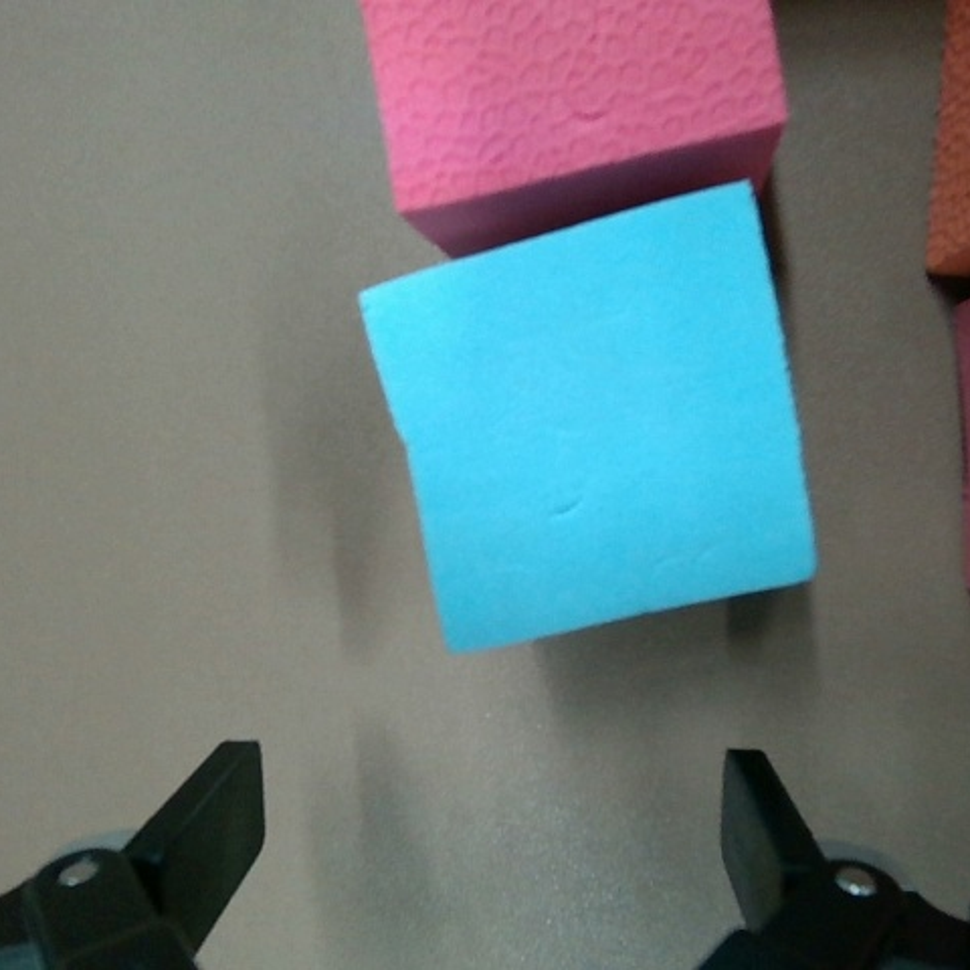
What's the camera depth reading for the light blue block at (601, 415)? 11.8cm
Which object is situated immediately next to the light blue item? The pink textured block is next to the light blue block.
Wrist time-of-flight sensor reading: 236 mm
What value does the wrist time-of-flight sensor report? The wrist time-of-flight sensor reports 236 mm.
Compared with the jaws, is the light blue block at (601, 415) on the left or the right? Right
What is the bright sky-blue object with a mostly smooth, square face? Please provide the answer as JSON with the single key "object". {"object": "block"}
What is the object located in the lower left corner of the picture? A black gripper finger
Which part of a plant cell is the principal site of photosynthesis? The chloroplast
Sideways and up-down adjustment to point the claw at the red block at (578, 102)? Right 1.6cm, up 12.4cm
